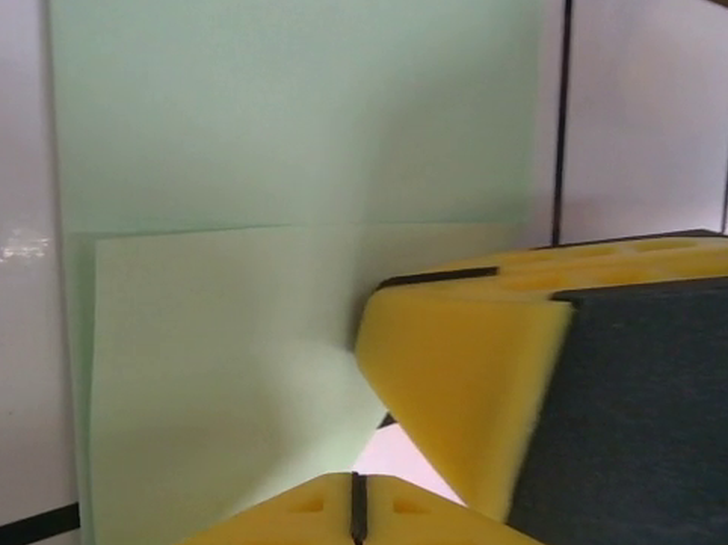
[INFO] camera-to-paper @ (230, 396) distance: 4in.
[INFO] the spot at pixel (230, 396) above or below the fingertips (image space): Above.
